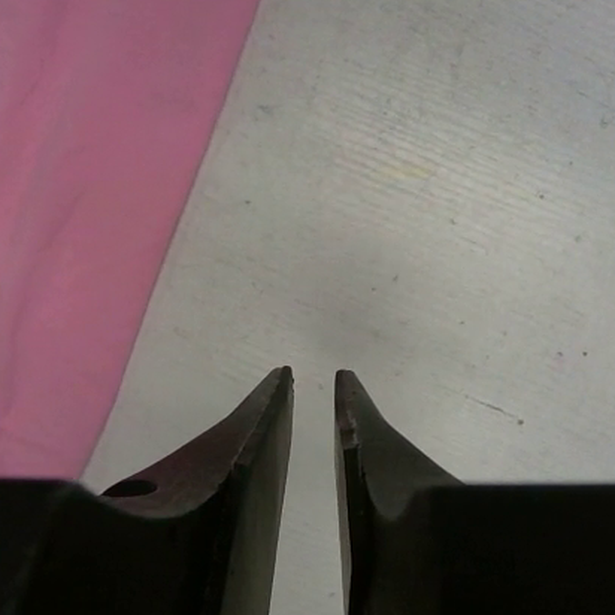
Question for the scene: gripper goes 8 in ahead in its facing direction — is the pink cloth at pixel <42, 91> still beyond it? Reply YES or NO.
NO

